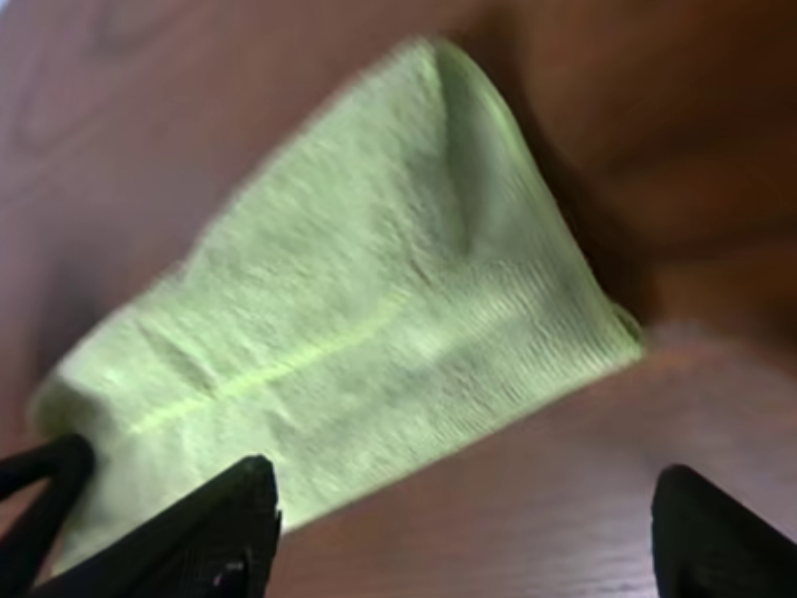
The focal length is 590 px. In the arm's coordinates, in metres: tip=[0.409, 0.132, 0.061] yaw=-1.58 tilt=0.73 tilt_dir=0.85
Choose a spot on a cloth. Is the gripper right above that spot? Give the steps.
Cloth: at (382, 311)
Spot straight below the gripper: (615, 433)
Offset right in the image ≈ -0.066 m
Offset up in the image ≈ 0.031 m
Image right, in the arm's axes = (cos(yaw), sin(yaw)) = (cos(-1.58), sin(-1.58)) = (-0.009, -1.000)
Image up, in the arm's axes = (-sin(yaw), cos(yaw)) = (1.000, -0.009)
Move = offset right · image right + offset up · image up = -0.066 · (-0.009, -1.000) + 0.031 · (1.000, -0.009) = (0.032, 0.066) m
New position = tip + move = (0.409, 0.132) + (0.032, 0.066) = (0.441, 0.198) m
Length of the move = √(0.032² + 0.066²) = 0.073 m
Lined up (within 0.02 m)? 0.073 ≥ 0.02, so no
